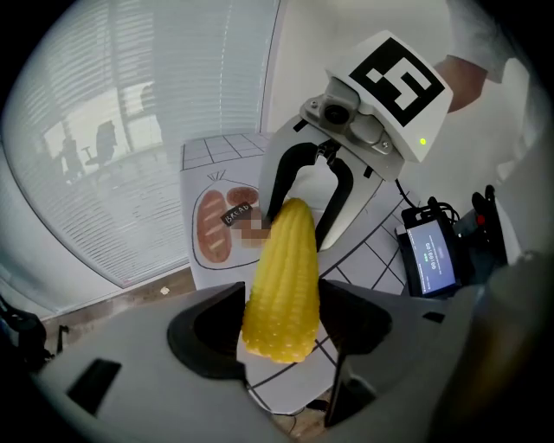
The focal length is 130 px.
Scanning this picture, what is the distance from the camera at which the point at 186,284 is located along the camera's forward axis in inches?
26.12

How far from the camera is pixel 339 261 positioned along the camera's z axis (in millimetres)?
147

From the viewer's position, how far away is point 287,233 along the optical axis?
11.1 cm

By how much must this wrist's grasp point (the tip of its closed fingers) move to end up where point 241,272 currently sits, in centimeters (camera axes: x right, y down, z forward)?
(-4.6, 0.0, 1.5)

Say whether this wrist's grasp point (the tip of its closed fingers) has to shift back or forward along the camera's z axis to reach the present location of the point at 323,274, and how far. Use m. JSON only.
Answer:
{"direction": "forward", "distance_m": 0.024}

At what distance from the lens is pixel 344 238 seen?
0.17 meters

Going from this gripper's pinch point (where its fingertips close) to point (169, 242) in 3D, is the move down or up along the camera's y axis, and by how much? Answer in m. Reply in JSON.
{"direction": "down", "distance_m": 0.070}

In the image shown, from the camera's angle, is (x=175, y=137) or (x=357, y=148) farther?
(x=175, y=137)

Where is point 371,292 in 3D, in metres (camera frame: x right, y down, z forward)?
(0.047, 0.037, 0.053)

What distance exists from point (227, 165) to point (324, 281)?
0.28 metres

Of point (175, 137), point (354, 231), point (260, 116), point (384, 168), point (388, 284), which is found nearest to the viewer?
point (384, 168)

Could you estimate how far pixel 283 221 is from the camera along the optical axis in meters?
0.11

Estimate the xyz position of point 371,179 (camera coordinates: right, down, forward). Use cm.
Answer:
(8.0, -3.4, 9.5)

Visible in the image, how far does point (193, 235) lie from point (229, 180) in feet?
0.41

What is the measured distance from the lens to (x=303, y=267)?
0.274ft

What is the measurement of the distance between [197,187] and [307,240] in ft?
0.67

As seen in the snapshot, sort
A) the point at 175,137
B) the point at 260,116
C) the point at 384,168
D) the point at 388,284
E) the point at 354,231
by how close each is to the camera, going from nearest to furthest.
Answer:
1. the point at 384,168
2. the point at 388,284
3. the point at 354,231
4. the point at 175,137
5. the point at 260,116

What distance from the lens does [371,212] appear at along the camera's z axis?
0.737 feet

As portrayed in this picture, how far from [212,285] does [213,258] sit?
2.9 cm

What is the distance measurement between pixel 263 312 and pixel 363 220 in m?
0.22

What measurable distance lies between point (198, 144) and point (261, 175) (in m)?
0.38

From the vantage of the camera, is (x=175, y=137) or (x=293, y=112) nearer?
(x=175, y=137)

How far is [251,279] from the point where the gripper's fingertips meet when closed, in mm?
37

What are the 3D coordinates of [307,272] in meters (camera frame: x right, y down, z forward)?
(0.019, 0.035, 0.083)

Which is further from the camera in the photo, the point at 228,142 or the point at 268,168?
the point at 228,142

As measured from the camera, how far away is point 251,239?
0.499ft

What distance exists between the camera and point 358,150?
0.09 meters
